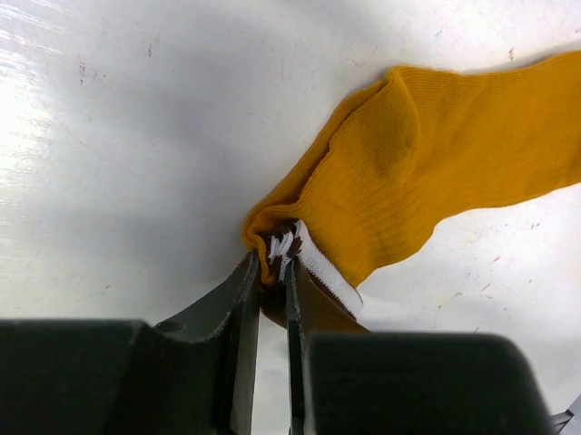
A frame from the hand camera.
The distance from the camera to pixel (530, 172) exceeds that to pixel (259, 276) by 85 mm.
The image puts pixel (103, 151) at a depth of 118 mm.
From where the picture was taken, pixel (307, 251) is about 157 mm away.
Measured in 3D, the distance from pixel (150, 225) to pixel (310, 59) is 88 mm.
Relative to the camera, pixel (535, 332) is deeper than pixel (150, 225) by 231 mm.
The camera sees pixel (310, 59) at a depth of 133 mm.
